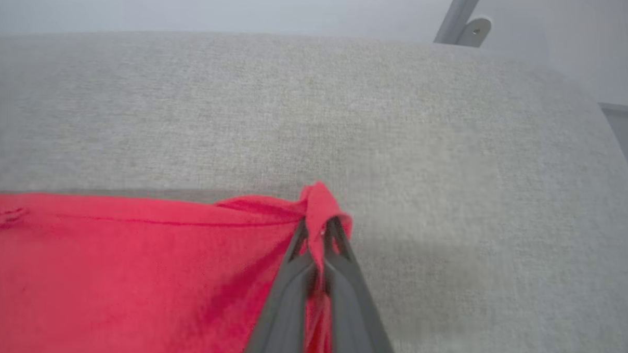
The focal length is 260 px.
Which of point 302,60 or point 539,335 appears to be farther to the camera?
point 302,60

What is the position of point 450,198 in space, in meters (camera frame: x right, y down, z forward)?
(0.092, 0.015, 0.172)

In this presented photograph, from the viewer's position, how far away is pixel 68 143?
174 millimetres

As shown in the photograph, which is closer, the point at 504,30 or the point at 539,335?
the point at 539,335

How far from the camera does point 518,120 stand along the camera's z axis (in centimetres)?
20.5

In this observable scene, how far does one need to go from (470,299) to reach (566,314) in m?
0.06

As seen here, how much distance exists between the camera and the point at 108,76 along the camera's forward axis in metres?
0.20

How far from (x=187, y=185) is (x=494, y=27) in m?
0.47

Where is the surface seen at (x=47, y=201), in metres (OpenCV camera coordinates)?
(-0.153, 0.015, 0.140)

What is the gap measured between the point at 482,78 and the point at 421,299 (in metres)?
0.19

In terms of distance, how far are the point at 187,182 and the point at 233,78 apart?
9.3 cm

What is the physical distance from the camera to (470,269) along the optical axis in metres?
0.15

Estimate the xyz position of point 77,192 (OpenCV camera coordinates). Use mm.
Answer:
(-152, 10, 160)

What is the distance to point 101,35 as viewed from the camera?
0.23m

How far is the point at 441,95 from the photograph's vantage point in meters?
0.21

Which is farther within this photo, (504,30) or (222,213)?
(504,30)

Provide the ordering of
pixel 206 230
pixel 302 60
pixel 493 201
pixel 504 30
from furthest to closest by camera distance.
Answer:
pixel 504 30 → pixel 302 60 → pixel 493 201 → pixel 206 230

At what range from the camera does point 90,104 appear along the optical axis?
0.623 ft

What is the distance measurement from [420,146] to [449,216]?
2.07 inches

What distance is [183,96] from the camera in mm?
195

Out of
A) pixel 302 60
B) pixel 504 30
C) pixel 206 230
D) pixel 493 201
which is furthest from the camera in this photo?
pixel 504 30

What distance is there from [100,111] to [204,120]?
0.265ft

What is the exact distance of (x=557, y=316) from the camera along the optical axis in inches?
5.83
